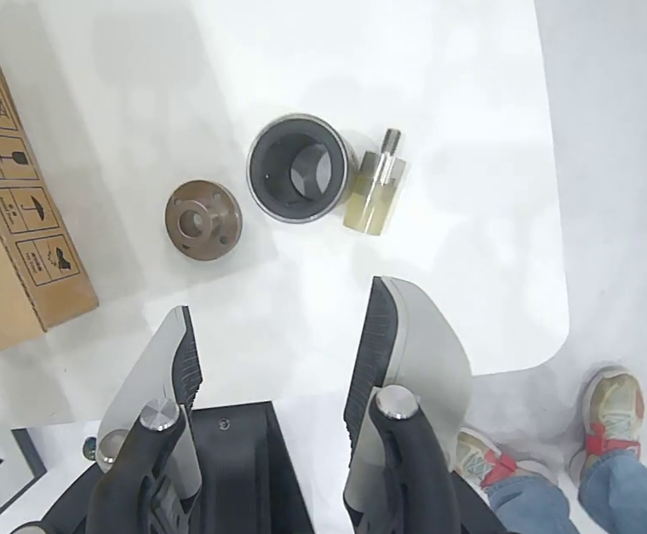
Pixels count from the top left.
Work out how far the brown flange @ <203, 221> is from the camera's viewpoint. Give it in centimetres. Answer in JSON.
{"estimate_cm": 27.2}
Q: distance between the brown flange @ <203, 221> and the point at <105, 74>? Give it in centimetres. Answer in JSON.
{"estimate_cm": 13.4}
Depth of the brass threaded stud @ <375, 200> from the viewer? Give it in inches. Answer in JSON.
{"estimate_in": 10.0}
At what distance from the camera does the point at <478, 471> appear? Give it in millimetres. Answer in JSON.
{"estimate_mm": 903}
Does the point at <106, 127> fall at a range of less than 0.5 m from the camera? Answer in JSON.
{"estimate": true}
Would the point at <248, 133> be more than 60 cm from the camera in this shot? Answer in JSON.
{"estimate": false}
